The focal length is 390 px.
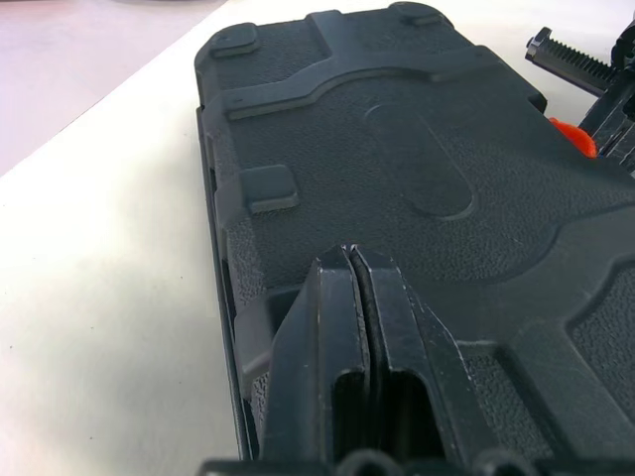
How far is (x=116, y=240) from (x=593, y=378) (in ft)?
0.656

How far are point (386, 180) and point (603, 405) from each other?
0.267 ft

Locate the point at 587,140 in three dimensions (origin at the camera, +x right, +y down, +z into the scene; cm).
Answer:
(10.1, -3.7, 14.3)

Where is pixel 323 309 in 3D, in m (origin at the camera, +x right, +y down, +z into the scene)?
(0.001, 0.012, 0.067)

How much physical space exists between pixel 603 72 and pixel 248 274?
0.202 m

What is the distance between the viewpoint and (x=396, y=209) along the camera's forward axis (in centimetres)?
12.1

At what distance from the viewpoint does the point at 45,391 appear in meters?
0.152

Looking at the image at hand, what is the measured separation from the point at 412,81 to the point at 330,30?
51 millimetres

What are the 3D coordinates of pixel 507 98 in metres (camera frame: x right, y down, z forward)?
(0.076, -0.056, 0.153)

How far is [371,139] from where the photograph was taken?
0.140 meters

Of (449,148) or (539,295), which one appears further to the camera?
(449,148)

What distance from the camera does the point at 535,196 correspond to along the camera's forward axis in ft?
0.406

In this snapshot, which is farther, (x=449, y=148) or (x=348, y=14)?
(x=348, y=14)

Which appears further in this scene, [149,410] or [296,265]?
[149,410]

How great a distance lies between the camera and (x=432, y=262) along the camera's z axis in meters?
0.109

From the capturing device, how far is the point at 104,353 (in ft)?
0.529

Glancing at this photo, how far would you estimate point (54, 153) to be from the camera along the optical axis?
0.239m

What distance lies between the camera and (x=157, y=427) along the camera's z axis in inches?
5.57

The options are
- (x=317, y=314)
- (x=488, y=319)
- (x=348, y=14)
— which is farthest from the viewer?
(x=348, y=14)

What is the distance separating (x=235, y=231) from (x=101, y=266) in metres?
0.108

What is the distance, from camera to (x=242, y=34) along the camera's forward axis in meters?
0.180

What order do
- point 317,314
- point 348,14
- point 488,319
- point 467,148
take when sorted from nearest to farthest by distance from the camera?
point 317,314, point 488,319, point 467,148, point 348,14

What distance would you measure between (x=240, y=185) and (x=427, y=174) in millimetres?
61
